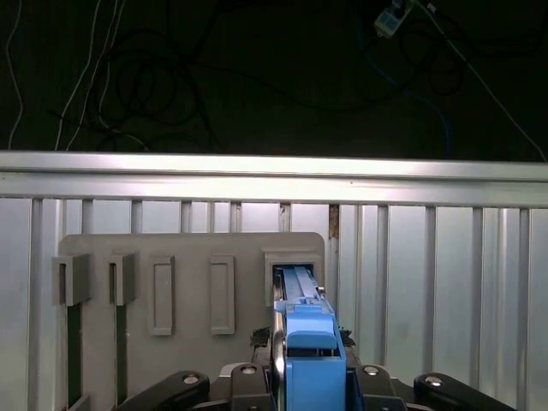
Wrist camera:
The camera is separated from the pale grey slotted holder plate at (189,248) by 0.263 meters.
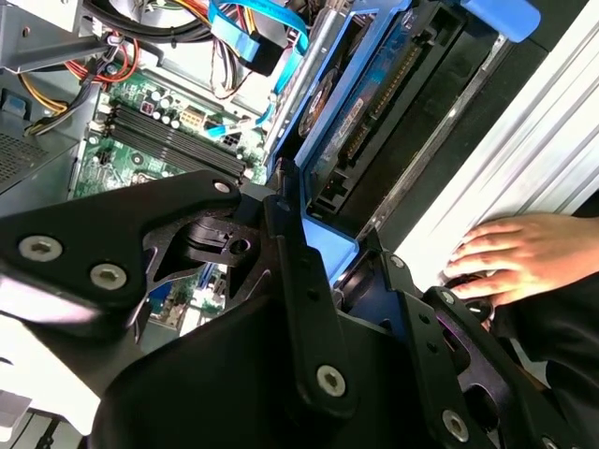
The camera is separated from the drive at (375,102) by 0.128 meters.
